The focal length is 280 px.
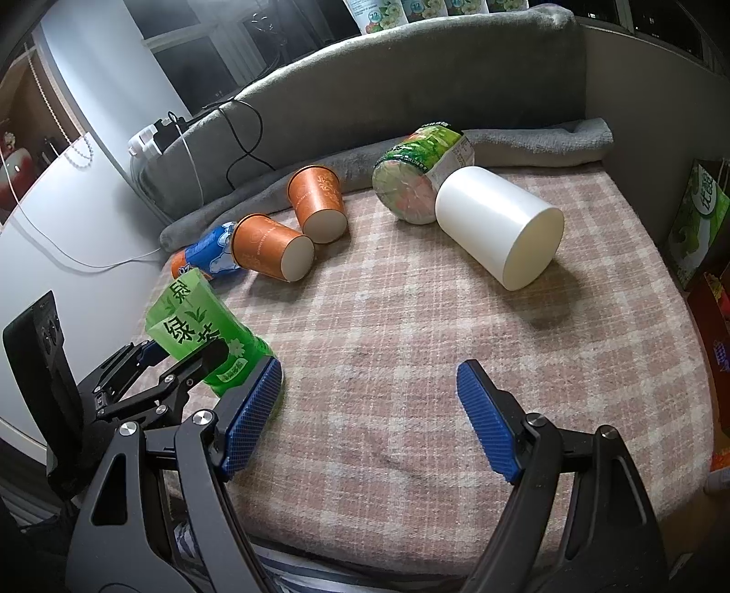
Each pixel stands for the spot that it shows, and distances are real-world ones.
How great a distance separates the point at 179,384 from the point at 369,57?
14.70 inches

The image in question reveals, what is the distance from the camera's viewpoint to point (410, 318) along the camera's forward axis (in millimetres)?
229

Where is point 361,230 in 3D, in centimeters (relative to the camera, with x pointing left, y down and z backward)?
(0.6, -6.7, -32.2)

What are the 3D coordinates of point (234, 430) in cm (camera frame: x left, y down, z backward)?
(4.0, 4.3, -7.0)

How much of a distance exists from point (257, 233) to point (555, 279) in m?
0.292

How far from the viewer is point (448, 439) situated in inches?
6.32

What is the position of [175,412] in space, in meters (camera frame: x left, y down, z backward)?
(0.103, 0.067, -0.115)

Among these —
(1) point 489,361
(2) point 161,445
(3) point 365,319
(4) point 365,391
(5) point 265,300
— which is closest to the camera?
(2) point 161,445

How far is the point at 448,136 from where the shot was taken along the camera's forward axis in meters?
0.250

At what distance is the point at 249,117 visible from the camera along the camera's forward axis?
0.331m

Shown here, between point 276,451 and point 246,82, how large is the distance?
1225 mm

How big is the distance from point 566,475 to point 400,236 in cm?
26.5

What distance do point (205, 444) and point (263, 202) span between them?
408 millimetres

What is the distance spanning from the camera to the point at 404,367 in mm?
203

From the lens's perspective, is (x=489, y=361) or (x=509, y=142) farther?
(x=509, y=142)

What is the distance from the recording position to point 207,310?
0.171 metres

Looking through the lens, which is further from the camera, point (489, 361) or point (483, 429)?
point (489, 361)

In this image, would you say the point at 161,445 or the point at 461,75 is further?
the point at 461,75

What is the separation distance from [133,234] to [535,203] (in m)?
0.731

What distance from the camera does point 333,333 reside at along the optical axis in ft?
0.816

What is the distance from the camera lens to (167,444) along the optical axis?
0.062 metres

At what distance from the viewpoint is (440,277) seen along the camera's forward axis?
0.796 feet

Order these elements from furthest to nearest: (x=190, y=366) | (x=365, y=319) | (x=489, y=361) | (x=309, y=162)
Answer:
1. (x=309, y=162)
2. (x=365, y=319)
3. (x=489, y=361)
4. (x=190, y=366)
